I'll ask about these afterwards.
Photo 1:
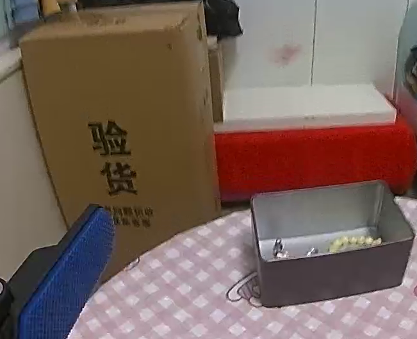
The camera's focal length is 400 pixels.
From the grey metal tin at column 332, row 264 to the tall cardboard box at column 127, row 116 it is 72.5cm.
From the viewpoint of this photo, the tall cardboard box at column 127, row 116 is 95.3cm away.
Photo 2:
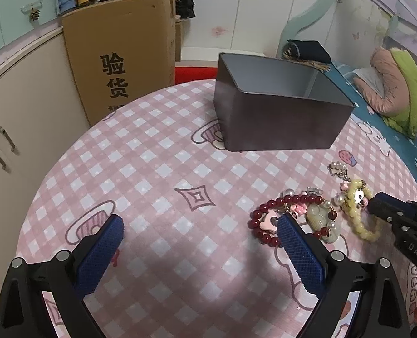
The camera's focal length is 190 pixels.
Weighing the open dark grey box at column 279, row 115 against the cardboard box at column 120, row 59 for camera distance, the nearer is the open dark grey box.
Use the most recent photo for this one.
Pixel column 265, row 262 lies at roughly 12.9cm from the camera.
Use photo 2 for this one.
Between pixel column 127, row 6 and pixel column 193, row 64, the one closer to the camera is pixel column 127, row 6.
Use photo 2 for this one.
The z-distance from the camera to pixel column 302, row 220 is 15.2cm.
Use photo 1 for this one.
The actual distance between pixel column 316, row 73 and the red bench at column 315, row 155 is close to 42.0cm.
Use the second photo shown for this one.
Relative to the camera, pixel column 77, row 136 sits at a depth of 79.1cm.
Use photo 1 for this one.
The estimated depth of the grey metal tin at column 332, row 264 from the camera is 32.9cm.
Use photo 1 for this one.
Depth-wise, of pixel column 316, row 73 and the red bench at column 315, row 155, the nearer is the red bench at column 315, row 155.
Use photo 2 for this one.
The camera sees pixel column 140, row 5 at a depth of 45.4cm.
